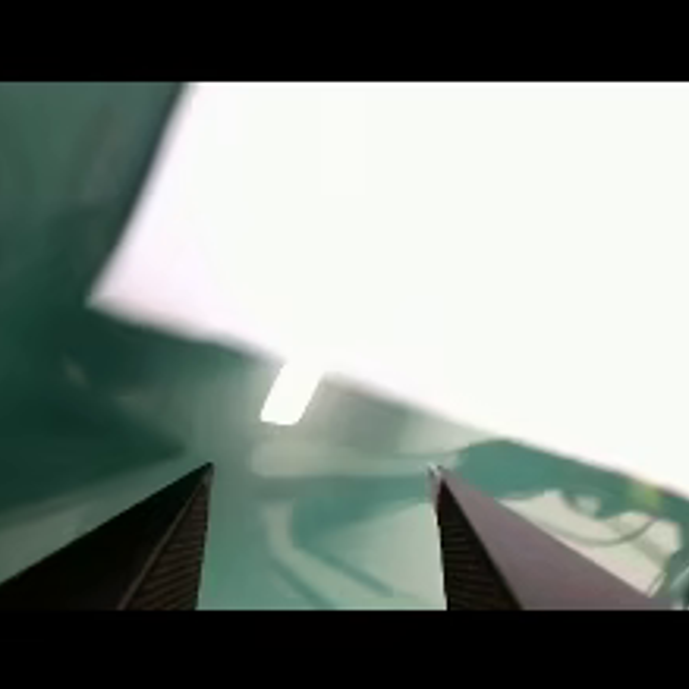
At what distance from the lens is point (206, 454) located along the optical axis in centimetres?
17.0

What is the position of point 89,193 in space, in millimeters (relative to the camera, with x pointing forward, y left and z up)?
(132, 45, 27)

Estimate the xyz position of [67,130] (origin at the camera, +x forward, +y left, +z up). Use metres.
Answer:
(0.125, 0.046, 0.036)

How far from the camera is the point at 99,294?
14.1cm

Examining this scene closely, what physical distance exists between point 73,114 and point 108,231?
2.2 centimetres

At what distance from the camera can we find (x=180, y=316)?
153mm

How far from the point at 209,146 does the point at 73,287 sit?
3.6 cm

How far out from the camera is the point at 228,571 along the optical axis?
0.621 feet

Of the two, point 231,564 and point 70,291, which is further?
point 231,564

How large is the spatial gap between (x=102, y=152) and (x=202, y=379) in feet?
0.173

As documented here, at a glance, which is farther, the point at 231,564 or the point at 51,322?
the point at 231,564

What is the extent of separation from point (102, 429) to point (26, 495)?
20 mm

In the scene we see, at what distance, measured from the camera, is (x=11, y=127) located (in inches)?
4.70

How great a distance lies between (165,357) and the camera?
0.155 m

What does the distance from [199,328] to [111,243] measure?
27 mm

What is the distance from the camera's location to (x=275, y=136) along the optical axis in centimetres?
14.9

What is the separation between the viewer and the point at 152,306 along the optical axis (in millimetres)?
148

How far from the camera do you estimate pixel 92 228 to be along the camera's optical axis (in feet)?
0.443

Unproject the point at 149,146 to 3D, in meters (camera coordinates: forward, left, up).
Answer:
(0.135, 0.035, 0.036)
